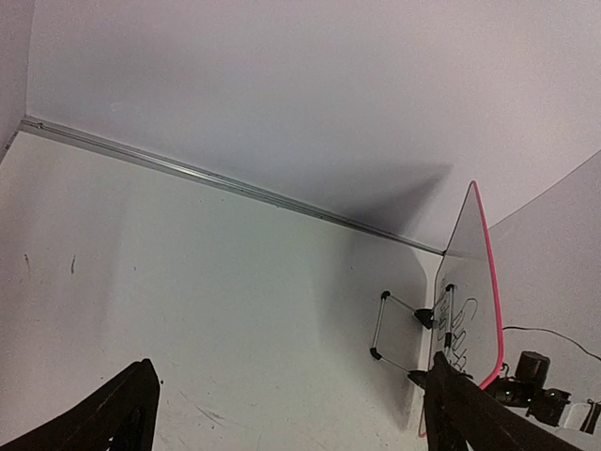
Question: Is the point at (397, 248) or the point at (238, 143) the nearer one?
Answer: The point at (238, 143), by the look of it.

Question: How far is the point at (431, 401) from where the picture was taken? In m, please.
Answer: It's about 0.088 m away.

Question: For this image, is the point at (350, 270) less than 0.34 m away from the camera? (yes/no)
Answer: No

Question: Verify: the point at (394, 130) has smaller depth from the camera than the point at (39, 209). (yes/no)
Answer: No

Question: How far is it from the point at (337, 180) over to the point at (394, 130)? In m, please.
Answer: Just about 0.155 m.

Question: In this photo, does the point at (337, 180) lie less than 1 m from the point the shot was taken from? (yes/no)
Answer: Yes

